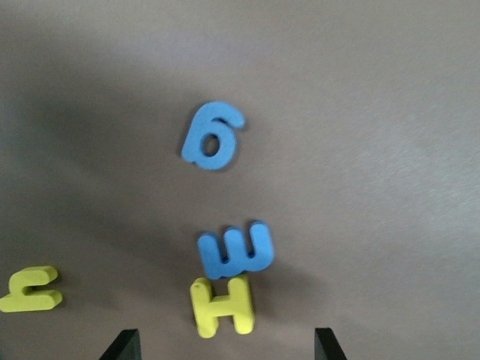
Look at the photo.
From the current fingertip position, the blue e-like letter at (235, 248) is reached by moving 3 mm to the right, 39 mm up and 18 mm forward.
